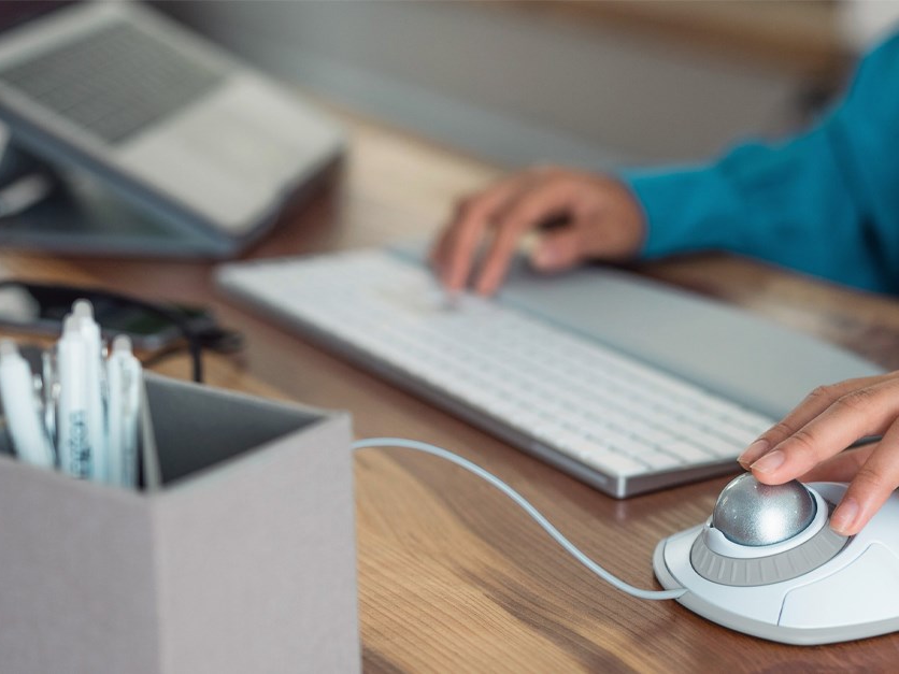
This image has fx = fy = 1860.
Query: How much is the distance from the laptop stand seen at 58,214 to the white pen seen at 93,390?
[A] 1080 mm
[B] 636 mm
[C] 1833 mm
Result: [B]
Query: I need to know which of the white pen seen at 93,390 and the black device seen at 106,314 is farther from the camera.
[A] the white pen
[B] the black device
Result: [B]
Query: Along the viewing direction, how far away is the laptop stand seen at 58,214?
[A] 607 mm
[B] 1263 mm
Result: [B]
